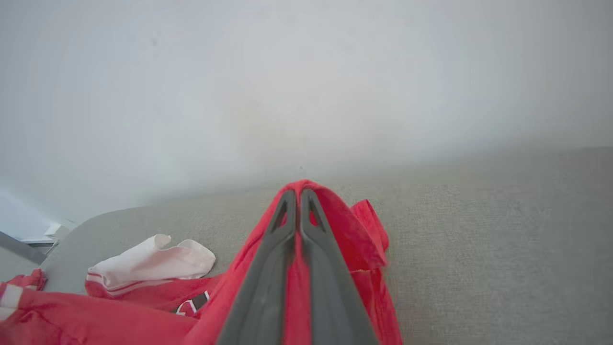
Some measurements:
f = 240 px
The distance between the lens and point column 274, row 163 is 51 centimeters.
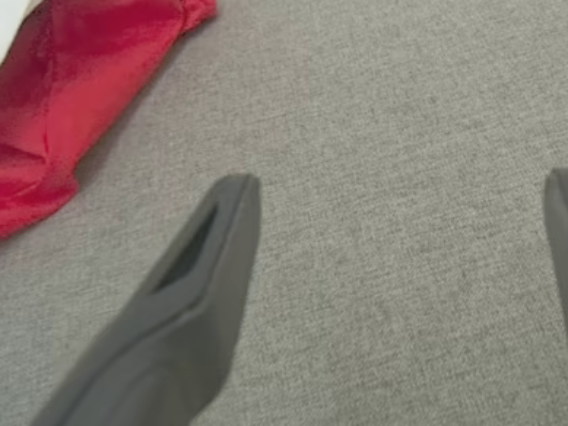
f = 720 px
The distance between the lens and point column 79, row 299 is 23 centimeters.
